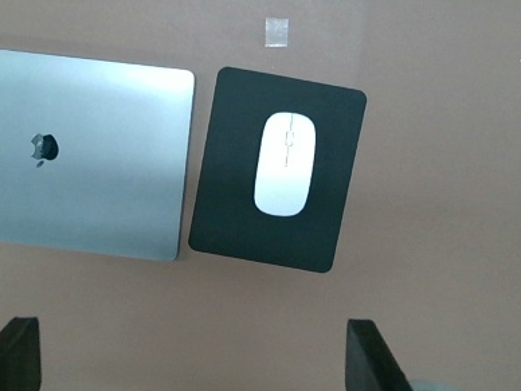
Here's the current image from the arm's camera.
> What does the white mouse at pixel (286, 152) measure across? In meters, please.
0.060
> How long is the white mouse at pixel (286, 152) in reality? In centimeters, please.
11.2
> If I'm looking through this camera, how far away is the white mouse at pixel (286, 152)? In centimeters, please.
56.5
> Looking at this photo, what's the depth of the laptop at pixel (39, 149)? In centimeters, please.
56.0
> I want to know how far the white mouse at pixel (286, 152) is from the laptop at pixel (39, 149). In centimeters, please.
26.6
